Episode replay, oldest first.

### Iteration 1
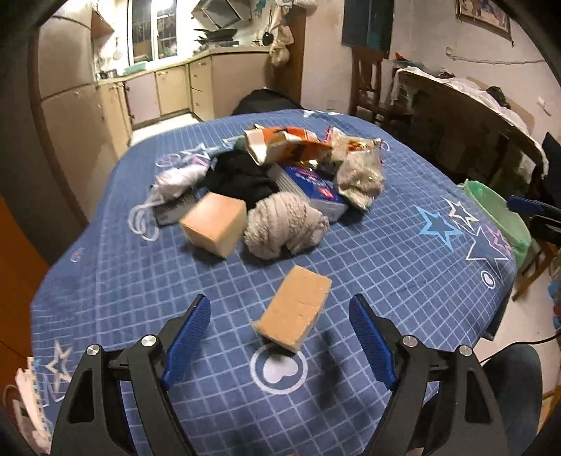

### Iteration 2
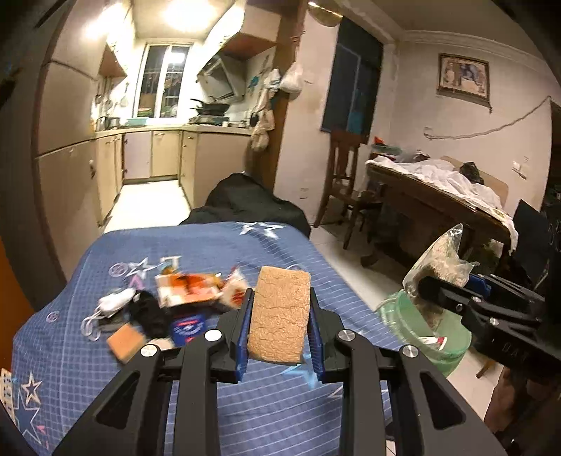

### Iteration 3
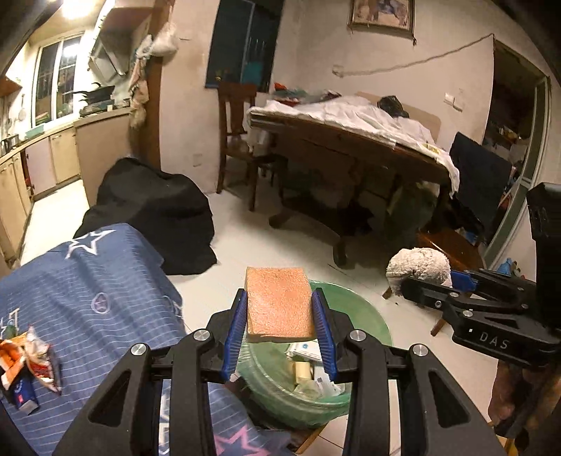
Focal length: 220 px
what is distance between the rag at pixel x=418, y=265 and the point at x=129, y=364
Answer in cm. 18.4 cm.
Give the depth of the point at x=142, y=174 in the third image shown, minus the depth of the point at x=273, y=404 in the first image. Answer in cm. 100.8 cm.
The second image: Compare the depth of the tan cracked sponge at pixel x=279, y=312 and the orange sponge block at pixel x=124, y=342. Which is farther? The orange sponge block.
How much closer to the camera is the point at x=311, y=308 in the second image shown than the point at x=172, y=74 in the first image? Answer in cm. 185.6 cm.
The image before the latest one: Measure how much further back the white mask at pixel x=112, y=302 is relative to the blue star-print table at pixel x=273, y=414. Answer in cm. 4.7 cm.
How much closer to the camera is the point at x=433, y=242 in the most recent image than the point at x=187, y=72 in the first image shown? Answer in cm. 112.7 cm.
